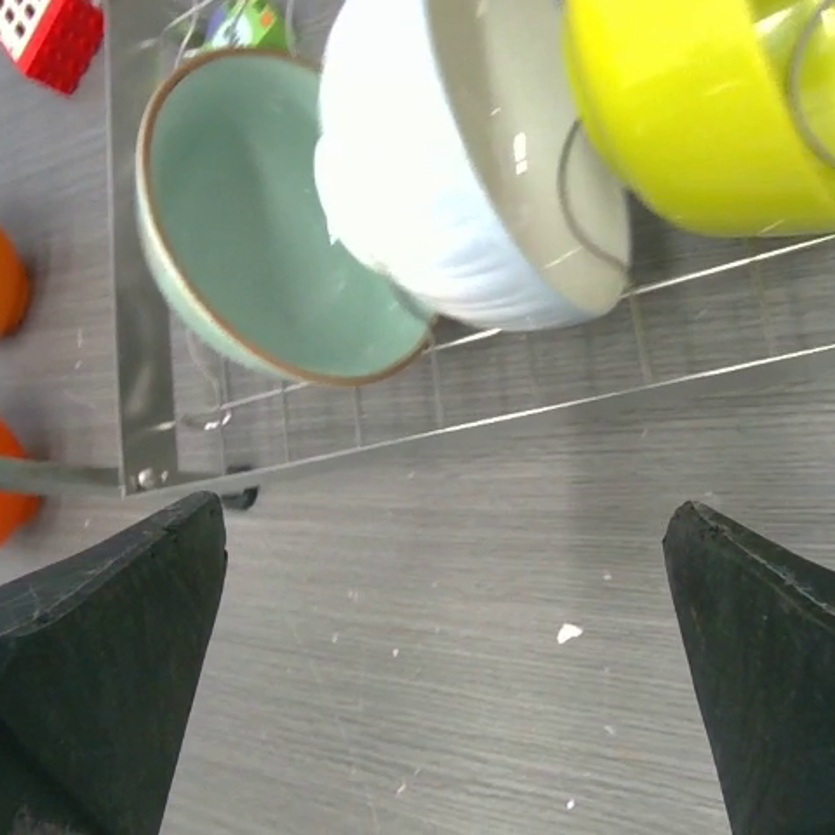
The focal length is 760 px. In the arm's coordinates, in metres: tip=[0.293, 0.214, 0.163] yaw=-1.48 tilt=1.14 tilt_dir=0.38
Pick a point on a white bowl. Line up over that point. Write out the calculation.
White bowl: pixel (444, 87)
Going straight down, the gripper lands at: (668, 539)
Gap right in the picture ≈ 0.000 m
Gap up in the picture ≈ 0.095 m
Picture right, in the arm's axes = (cos(yaw), sin(yaw)) = (cos(-1.48), sin(-1.48)) = (0.091, -0.996)
Picture up, in the arm's axes = (-sin(yaw), cos(yaw)) = (0.996, 0.091)
Move = gap right × picture right + gap up × picture up = 0.000 × (0.091, -0.996) + 0.095 × (0.996, 0.091) = (0.095, 0.009) m
Target = tip + move = (0.293, 0.214) + (0.095, 0.009) = (0.388, 0.223) m
Distance to move = √(0.095² + 0.009²) = 0.095 m
Already lined up (within 0.02 m)? 0.095 ≥ 0.02, so no
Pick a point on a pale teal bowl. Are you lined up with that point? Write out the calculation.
Pale teal bowl: pixel (265, 286)
Going straight down, the gripper lands at: (668, 539)
Gap right in the picture ≈ -0.114 m
Gap up in the picture ≈ 0.091 m
Picture right, in the arm's axes = (cos(yaw), sin(yaw)) = (cos(-1.48), sin(-1.48)) = (0.091, -0.996)
Picture up, in the arm's axes = (-sin(yaw), cos(yaw)) = (0.996, 0.091)
Move = gap right × picture right + gap up × picture up = -0.114 × (0.091, -0.996) + 0.091 × (0.996, 0.091) = (0.080, 0.122) m
Target = tip + move = (0.293, 0.214) + (0.080, 0.122) = (0.373, 0.336) m
Distance to move = √(0.080² + 0.122²) = 0.146 m
Lined up (within 0.02 m)? 0.146 ≥ 0.02, so no
